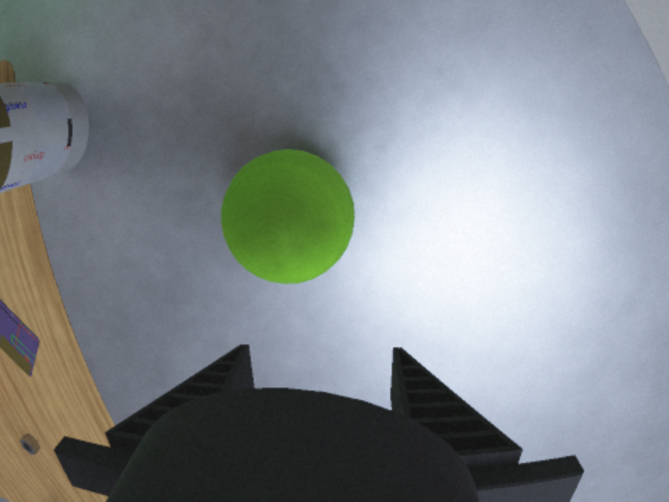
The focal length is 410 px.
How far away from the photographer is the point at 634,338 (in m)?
0.20

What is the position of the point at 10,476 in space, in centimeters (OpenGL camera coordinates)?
(-41.5, -28.1, -35.7)

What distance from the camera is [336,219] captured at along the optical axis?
0.15 meters

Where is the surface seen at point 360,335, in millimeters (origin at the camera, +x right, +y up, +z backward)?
(14, -46, -222)

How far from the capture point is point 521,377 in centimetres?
22.1

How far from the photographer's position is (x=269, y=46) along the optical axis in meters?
0.18

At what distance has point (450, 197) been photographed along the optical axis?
19.2 centimetres

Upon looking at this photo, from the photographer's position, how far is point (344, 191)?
162 millimetres

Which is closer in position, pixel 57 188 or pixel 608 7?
pixel 608 7

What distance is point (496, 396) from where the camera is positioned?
228 millimetres

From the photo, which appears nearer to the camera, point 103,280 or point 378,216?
point 378,216

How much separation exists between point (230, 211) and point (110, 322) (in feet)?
0.50

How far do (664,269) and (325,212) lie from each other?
0.20m

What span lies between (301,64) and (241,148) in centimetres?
5.0

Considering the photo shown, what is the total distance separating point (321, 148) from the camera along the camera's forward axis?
191mm

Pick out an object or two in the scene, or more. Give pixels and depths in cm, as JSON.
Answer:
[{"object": "card", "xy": [3, 325], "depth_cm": 26.0}, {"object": "ball", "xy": [287, 216], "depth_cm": 14.6}, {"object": "nut", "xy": [29, 444], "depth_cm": 30.0}]

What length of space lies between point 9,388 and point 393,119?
1.298ft
